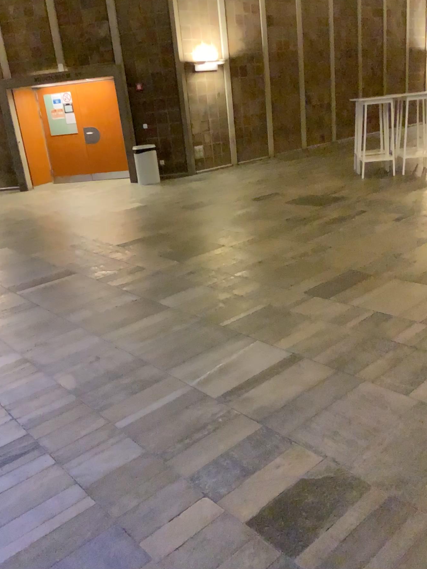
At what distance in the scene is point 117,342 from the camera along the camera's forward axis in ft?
10.5

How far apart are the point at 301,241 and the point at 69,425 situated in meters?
3.07

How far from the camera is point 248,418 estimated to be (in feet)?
7.63

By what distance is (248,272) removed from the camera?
166 inches

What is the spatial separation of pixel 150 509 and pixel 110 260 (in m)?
3.36

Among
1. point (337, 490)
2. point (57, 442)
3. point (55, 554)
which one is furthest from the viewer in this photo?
point (57, 442)

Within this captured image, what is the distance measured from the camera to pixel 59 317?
371cm

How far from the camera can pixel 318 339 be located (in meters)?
2.98

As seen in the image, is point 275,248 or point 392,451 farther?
point 275,248

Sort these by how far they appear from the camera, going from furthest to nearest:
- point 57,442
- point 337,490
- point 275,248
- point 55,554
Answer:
point 275,248 > point 57,442 > point 337,490 > point 55,554

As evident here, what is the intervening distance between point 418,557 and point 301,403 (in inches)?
35.1

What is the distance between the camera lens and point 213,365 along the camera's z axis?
2.81 meters

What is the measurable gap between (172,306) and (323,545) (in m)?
2.26

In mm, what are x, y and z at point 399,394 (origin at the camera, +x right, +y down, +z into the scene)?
(859, 507, 2356)

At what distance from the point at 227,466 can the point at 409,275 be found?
93.5 inches

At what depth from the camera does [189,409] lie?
8.03 feet

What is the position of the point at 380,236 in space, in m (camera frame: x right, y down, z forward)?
(1.55, -0.44, 4.70)

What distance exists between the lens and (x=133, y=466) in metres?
2.09

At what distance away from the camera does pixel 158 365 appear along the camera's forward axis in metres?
2.87

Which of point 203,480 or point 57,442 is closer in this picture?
point 203,480

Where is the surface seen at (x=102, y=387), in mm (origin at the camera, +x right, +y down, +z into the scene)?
(-587, 546, 2705)

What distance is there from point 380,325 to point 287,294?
807 millimetres
